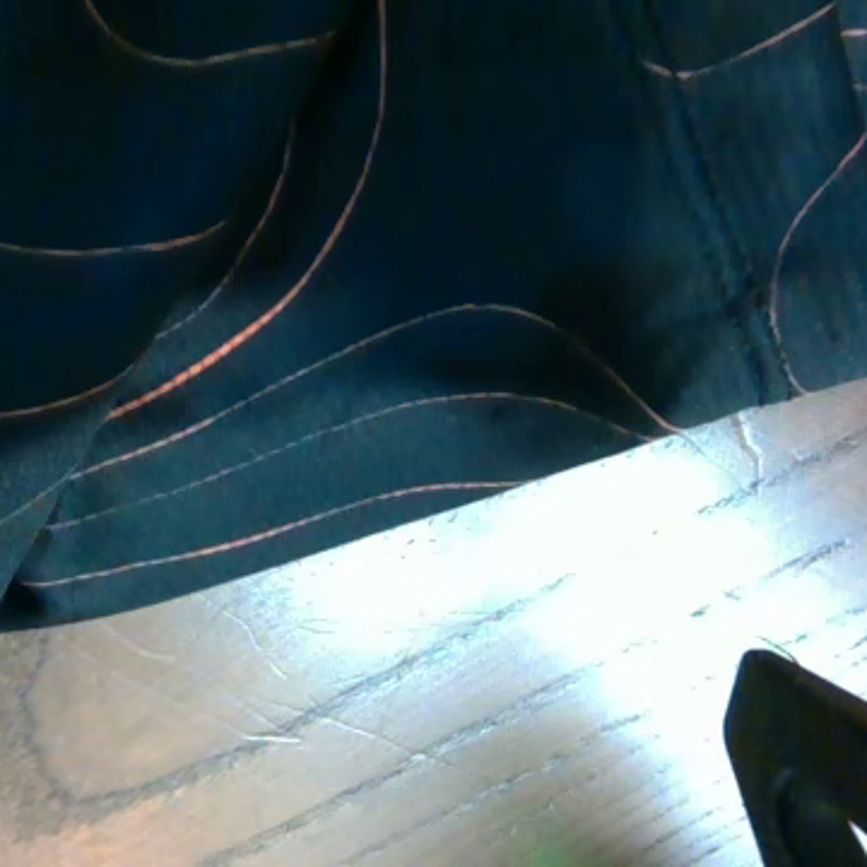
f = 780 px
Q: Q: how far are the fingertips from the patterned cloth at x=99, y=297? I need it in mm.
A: 56
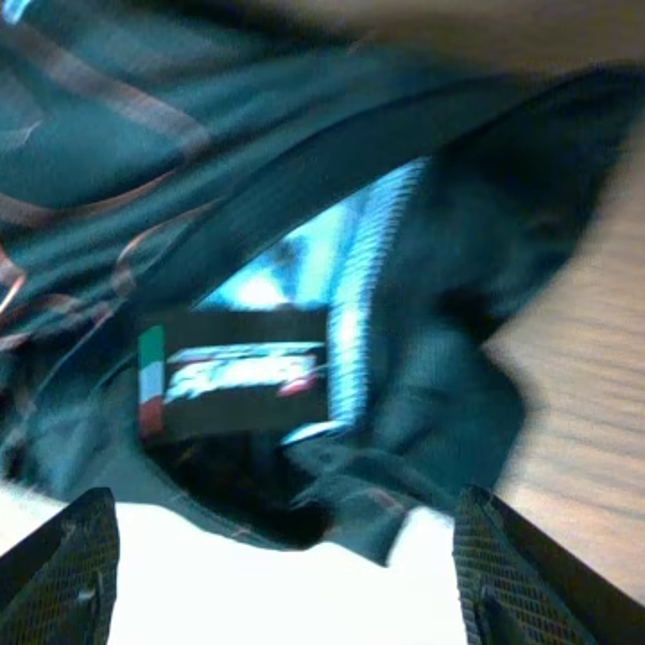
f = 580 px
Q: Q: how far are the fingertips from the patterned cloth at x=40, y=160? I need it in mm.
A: 141
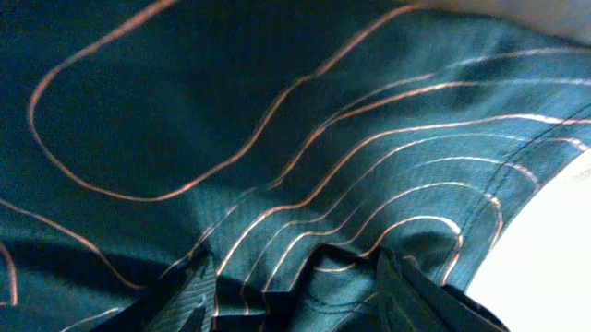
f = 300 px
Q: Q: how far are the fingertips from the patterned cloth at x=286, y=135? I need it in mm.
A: 48
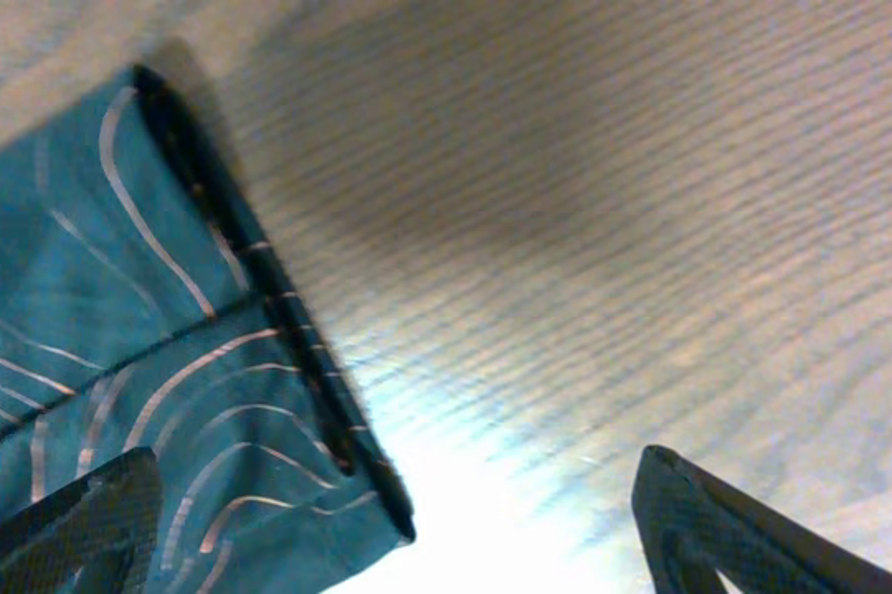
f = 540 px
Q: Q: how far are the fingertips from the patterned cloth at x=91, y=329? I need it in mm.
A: 103
